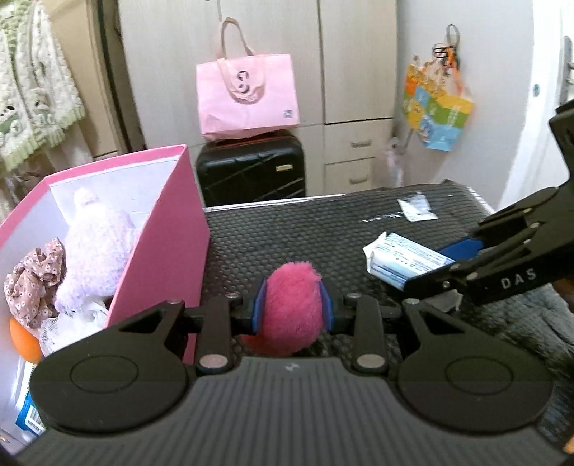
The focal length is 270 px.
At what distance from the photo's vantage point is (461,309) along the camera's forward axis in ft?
0.627

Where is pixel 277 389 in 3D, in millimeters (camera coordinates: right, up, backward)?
(-3, -35, -48)

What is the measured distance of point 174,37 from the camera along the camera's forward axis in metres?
0.672

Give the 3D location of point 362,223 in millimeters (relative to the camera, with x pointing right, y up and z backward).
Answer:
(81, -1, -293)

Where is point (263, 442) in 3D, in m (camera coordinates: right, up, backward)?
(-0.005, -0.039, -0.035)

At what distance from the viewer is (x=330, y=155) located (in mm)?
1116

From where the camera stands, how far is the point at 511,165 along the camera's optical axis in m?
0.522

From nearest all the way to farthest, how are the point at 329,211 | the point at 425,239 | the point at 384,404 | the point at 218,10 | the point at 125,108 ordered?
the point at 384,404
the point at 425,239
the point at 329,211
the point at 218,10
the point at 125,108

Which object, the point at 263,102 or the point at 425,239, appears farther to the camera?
the point at 263,102

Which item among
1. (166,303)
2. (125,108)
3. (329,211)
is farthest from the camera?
(125,108)

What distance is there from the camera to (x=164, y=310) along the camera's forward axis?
0.284 ft

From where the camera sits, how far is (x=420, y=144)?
0.947 meters

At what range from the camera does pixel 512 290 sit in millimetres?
100

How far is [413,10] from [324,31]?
38.6cm

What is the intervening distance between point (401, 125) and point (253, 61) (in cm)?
68.8

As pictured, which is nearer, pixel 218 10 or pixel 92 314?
pixel 92 314

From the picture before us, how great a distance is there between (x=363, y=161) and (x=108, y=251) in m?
1.163

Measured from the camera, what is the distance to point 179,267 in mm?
178

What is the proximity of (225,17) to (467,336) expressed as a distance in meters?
0.980

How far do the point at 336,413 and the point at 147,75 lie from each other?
3.280 feet

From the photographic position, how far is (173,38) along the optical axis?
2.206 ft

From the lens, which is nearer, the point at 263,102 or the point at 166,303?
the point at 166,303

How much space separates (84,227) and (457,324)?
0.748 feet
